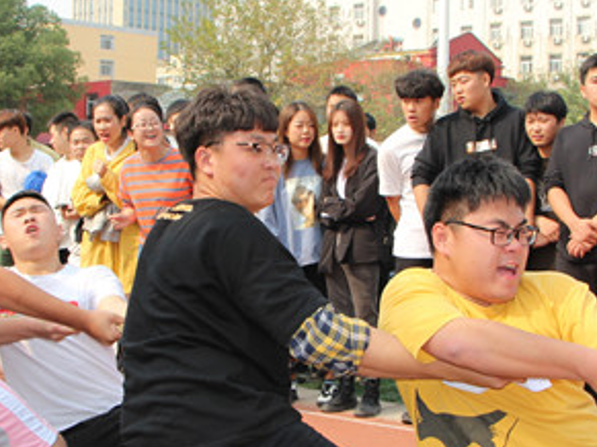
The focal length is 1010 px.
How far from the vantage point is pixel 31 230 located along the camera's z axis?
4156 millimetres

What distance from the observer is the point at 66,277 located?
420cm

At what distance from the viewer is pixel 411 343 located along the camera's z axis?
264 centimetres

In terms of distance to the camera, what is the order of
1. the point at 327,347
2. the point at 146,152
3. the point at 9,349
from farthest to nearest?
1. the point at 146,152
2. the point at 9,349
3. the point at 327,347

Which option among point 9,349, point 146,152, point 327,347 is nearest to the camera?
point 327,347

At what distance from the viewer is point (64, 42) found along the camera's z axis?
5745cm

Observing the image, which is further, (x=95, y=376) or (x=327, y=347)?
(x=95, y=376)

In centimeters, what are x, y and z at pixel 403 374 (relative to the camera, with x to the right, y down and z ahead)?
(28, 40, 266)

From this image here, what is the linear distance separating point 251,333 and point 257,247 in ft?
0.91

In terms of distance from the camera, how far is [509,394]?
2776 mm

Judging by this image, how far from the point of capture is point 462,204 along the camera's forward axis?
2.81 meters

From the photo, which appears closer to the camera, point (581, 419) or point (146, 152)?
point (581, 419)

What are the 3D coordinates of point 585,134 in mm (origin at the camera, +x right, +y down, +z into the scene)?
(1814, -562, 6395)

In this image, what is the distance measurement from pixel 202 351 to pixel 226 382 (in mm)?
113

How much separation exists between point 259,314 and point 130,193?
4.18 metres

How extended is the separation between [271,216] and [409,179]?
1009 mm

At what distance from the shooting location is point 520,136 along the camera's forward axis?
6.65m

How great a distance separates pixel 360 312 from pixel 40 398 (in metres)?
3.70

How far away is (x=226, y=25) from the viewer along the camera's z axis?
3335cm

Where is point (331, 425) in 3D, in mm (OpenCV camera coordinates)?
(230, 1415, 7020)

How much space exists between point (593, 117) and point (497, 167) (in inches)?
153

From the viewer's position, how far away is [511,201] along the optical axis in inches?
109

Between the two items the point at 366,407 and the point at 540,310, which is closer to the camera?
the point at 540,310
